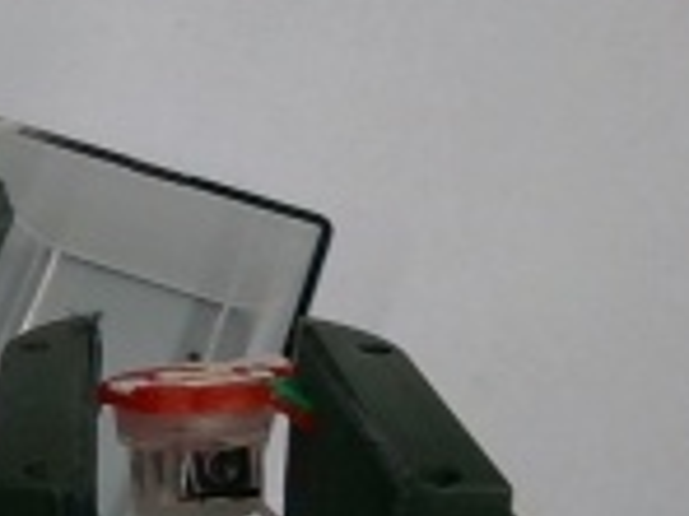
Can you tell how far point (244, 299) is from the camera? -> around 20.6cm
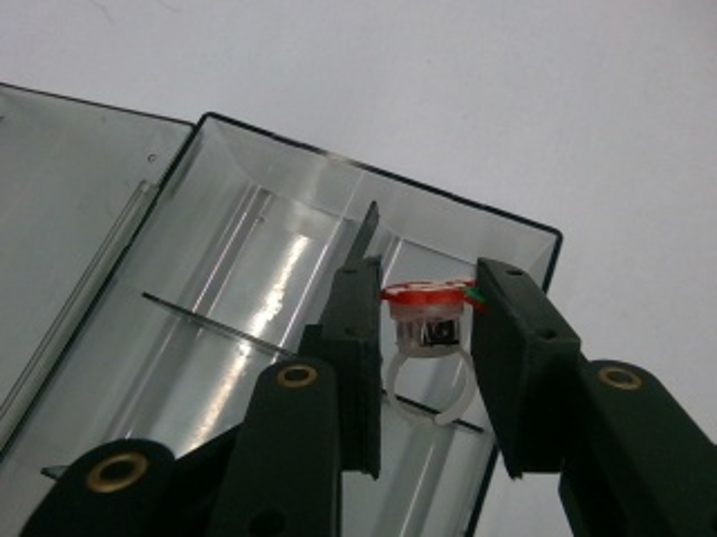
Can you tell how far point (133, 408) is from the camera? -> around 17.7cm
